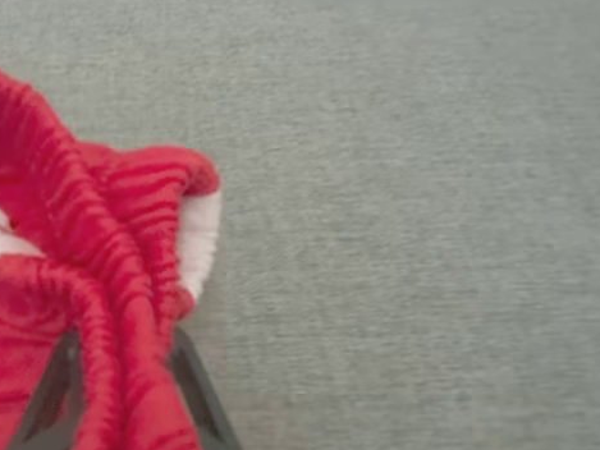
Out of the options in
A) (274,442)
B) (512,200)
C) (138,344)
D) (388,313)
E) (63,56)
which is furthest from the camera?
(63,56)

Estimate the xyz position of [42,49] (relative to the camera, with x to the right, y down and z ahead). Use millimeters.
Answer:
(-80, -56, 194)

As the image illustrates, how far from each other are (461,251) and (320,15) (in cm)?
10.3

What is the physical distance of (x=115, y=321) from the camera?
0.304 feet

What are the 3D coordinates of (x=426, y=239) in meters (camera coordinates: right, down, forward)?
(0.029, 0.004, 0.159)

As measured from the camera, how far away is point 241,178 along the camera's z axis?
16.4 cm

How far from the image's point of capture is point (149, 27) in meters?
0.21

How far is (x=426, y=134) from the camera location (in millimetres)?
185

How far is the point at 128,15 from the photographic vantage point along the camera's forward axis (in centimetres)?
21.2

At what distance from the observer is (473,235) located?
0.533 ft

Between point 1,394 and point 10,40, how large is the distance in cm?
13.5

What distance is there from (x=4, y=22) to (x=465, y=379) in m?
0.18

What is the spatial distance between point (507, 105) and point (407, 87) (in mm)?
27

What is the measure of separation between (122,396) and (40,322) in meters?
0.03

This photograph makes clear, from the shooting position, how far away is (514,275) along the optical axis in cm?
15.6

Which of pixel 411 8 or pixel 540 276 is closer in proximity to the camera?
pixel 540 276

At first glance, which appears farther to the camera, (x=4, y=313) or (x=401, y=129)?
(x=401, y=129)

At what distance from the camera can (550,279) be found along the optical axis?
157 millimetres

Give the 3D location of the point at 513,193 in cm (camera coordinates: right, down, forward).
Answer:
(5.1, -0.7, 17.4)

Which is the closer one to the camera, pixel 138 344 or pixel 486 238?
pixel 138 344

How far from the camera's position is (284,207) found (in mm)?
160

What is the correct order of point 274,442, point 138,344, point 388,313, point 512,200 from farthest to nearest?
point 512,200
point 388,313
point 274,442
point 138,344

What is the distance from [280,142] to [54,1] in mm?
105
